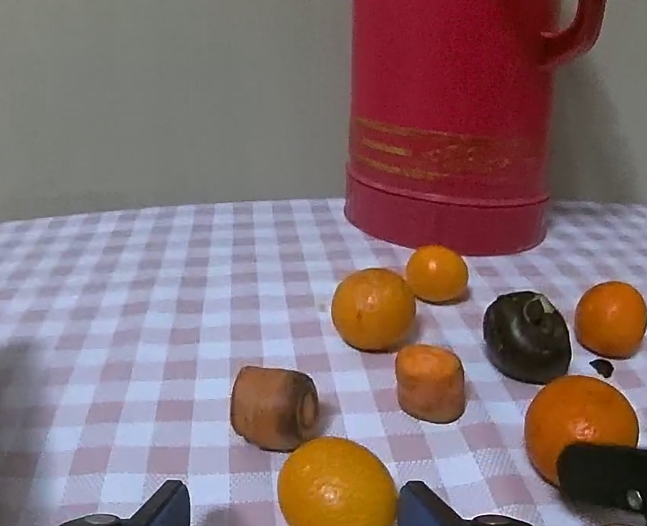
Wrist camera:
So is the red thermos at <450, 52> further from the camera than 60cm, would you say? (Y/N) N.
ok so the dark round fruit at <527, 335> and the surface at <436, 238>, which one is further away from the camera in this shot The surface at <436, 238>.
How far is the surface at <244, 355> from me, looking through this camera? Around 26cm.
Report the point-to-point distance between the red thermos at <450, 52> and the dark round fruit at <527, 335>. Around 18cm.
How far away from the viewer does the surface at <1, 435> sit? Around 20cm.
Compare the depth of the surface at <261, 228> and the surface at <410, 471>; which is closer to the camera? The surface at <410, 471>.
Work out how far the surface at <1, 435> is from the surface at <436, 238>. Around 28cm.
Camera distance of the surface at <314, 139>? Around 49cm.
